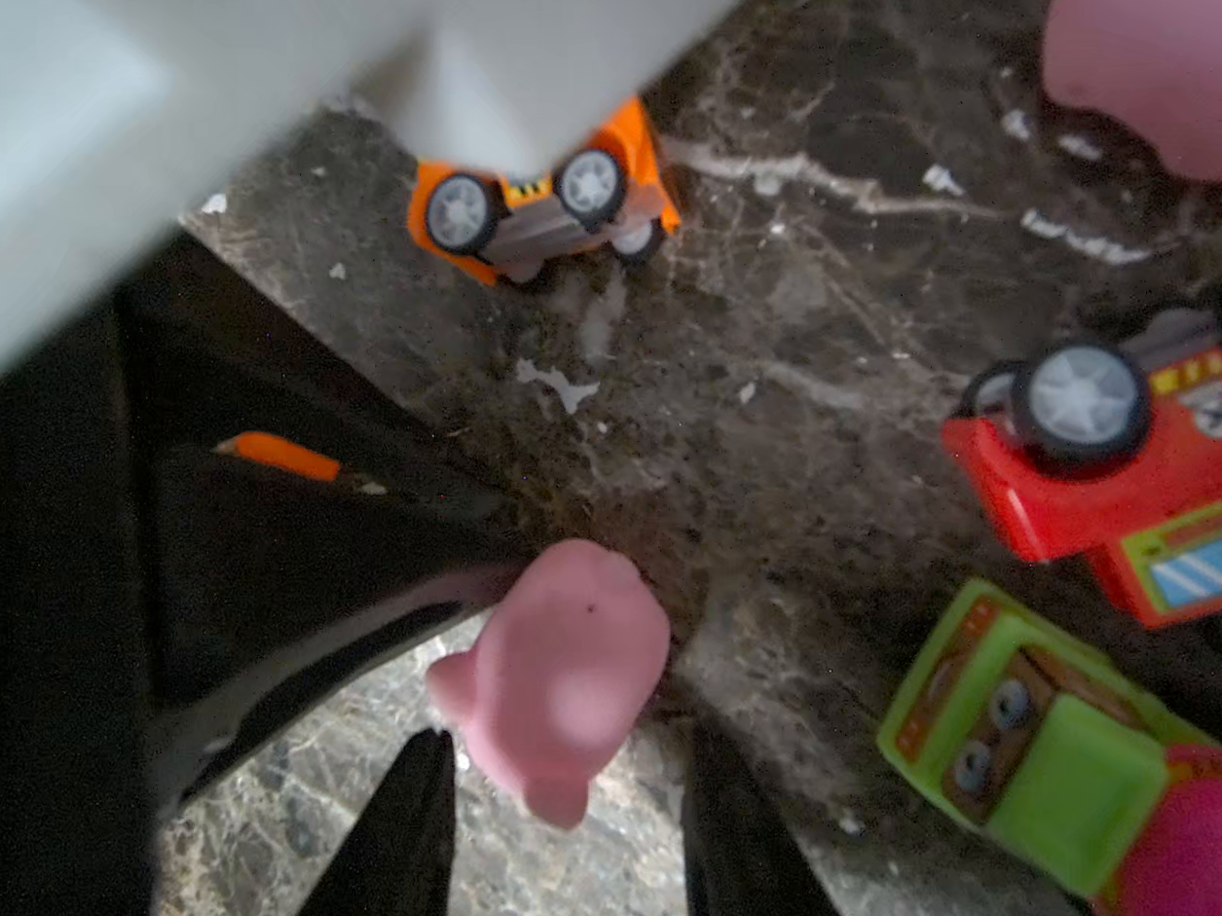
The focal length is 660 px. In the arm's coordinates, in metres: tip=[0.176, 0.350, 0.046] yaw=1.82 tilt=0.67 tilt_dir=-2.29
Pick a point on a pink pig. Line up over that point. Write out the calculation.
Pink pig: pixel (544, 694)
Spot straight below the gripper: (586, 727)
Error right in the picture ≈ -0.006 m
Error up in the picture ≈ 0.004 m
Picture right, in the arm's axes = (cos(yaw), sin(yaw)) = (cos(1.82), sin(1.82)) = (-0.247, 0.969)
Picture up, in the arm's axes = (-sin(yaw), cos(yaw)) = (-0.969, -0.247)
Move = error right × picture right + error up × picture up = -0.006 × (-0.247, 0.969) + 0.004 × (-0.969, -0.247) = (-0.002, -0.007) m
New position = tip + move = (0.176, 0.350) + (-0.002, -0.007) = (0.174, 0.343) m
Length of the move = √((-0.002)² + (-0.007)²) = 0.007 m
Already lined up (within 0.02 m)? 0.007 < 0.02, so yes
